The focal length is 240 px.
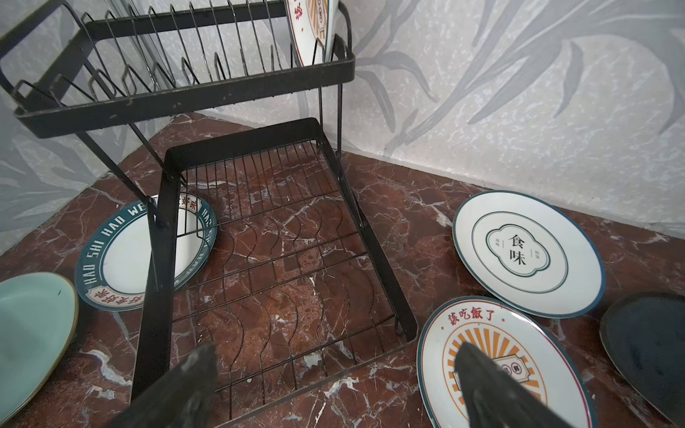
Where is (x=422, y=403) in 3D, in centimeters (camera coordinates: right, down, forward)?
(10.1, 20.2, 27.7)

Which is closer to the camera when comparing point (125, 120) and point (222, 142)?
point (125, 120)

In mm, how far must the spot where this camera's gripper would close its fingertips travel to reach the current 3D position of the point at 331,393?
239

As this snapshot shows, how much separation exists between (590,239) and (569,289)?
0.122 m

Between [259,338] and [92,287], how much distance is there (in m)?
0.258

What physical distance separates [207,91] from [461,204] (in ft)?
1.279

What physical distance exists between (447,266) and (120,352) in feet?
1.531

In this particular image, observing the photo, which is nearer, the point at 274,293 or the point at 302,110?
the point at 274,293

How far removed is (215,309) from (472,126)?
0.507 m

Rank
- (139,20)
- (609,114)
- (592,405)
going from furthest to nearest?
(609,114)
(139,20)
(592,405)

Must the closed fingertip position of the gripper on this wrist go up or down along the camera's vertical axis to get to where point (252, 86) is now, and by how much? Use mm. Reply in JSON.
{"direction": "up", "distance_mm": 154}

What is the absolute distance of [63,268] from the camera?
39.1 centimetres

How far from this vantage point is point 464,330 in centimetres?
31.3

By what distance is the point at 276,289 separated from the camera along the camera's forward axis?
0.357 metres

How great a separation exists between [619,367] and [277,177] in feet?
1.781

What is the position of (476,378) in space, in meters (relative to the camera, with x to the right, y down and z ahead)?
(0.048, 0.052, 0.081)

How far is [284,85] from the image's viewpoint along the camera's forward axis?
21.5 centimetres

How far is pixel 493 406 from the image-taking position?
0.074 metres

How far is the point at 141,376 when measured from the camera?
0.241 meters

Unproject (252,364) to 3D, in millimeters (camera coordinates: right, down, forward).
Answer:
(-104, 175, 303)

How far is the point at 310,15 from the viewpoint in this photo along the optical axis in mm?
292

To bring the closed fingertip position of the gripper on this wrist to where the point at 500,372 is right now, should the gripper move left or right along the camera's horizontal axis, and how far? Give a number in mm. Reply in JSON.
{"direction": "right", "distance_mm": 51}

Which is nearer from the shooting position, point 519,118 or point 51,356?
point 51,356

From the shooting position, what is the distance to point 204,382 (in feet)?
0.279

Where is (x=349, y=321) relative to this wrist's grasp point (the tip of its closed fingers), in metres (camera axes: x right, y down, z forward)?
(0.020, 0.085, 0.234)

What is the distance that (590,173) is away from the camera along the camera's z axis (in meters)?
0.407

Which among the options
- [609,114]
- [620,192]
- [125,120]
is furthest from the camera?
[620,192]
